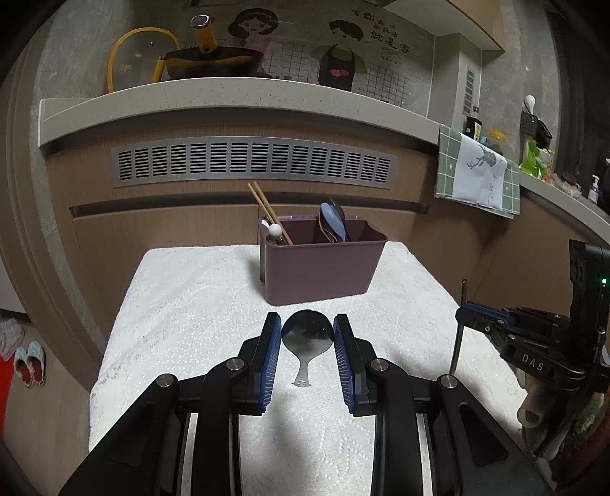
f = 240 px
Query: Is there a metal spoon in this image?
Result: yes
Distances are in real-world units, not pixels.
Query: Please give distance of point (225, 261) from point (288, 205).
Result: 16.8 cm
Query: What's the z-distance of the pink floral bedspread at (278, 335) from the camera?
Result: I can't see the pink floral bedspread here.
